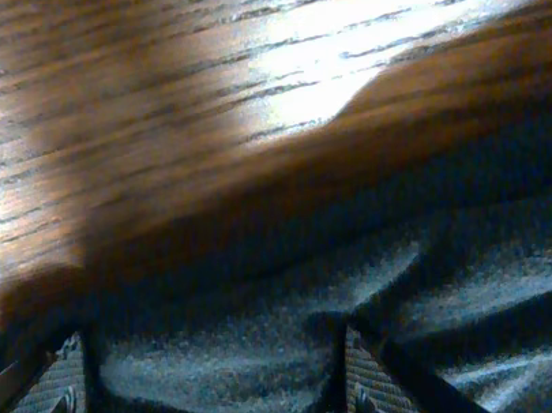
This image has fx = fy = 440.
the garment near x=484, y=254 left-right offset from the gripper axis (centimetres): 5 right
